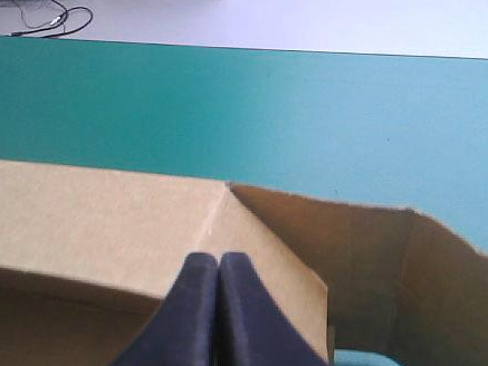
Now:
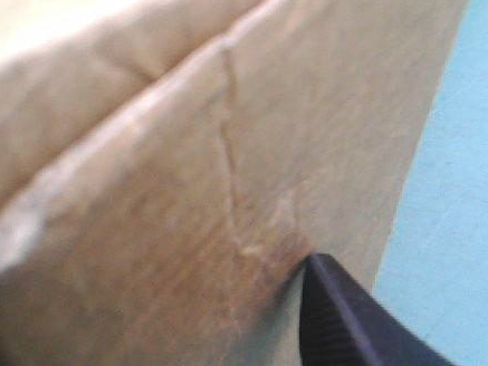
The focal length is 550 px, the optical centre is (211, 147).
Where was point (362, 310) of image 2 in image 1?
on the gripper
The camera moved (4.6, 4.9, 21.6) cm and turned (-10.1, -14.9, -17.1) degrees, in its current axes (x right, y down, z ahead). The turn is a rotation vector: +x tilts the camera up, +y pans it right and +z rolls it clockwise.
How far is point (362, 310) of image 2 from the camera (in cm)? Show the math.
Same point in image 1: it moves with the camera, so can't triangulate
Depth ≈ 9.3 cm
